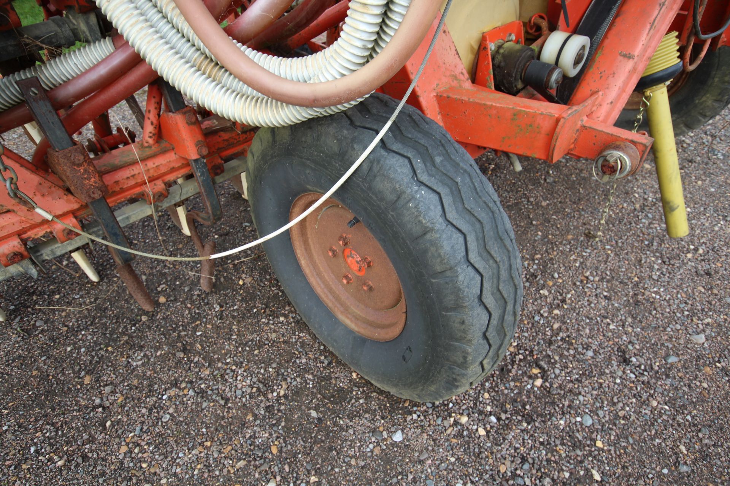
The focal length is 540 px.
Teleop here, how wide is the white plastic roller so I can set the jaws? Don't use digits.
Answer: Nine centimetres
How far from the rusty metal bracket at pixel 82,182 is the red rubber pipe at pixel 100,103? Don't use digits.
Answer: Sixteen centimetres
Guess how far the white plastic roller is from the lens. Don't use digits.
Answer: One hundred fifteen centimetres
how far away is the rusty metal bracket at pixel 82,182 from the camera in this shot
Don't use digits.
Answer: One hundred five centimetres
